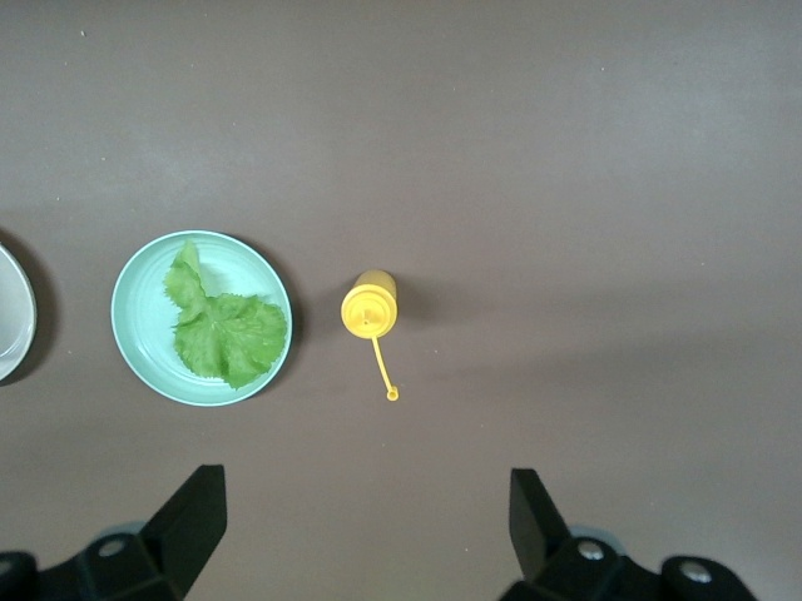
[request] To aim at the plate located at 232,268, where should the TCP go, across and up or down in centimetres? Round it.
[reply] left 18 cm, then up 5 cm
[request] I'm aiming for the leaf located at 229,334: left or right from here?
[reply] left
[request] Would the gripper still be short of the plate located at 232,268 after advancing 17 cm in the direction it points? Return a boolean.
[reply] true
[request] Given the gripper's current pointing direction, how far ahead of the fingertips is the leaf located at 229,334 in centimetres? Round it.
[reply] 38 cm
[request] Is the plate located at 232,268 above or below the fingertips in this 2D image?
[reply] above
